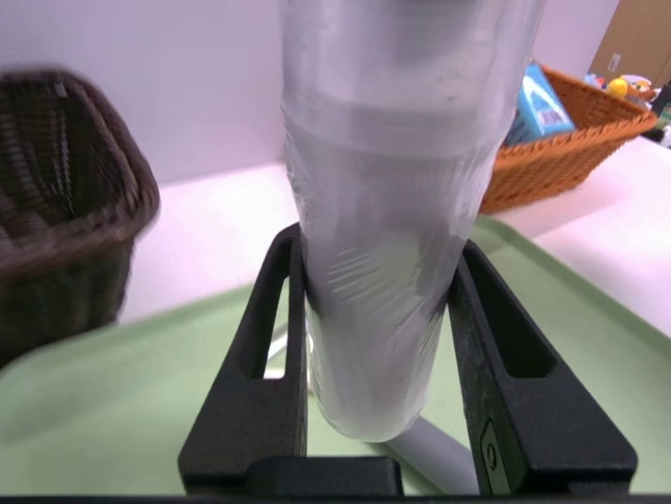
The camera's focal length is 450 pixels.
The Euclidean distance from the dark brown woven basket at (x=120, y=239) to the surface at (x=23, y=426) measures 11.1 cm.
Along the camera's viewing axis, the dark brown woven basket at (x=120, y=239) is 19.2 cm out.
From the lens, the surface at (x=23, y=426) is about 21.6 cm away.
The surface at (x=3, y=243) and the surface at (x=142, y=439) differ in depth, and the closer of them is the surface at (x=142, y=439).
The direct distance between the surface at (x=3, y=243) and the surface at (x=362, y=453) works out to 27.5 cm.
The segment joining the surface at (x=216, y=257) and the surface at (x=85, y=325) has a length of 11.4 cm.
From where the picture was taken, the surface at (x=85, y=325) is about 24.1 cm away.
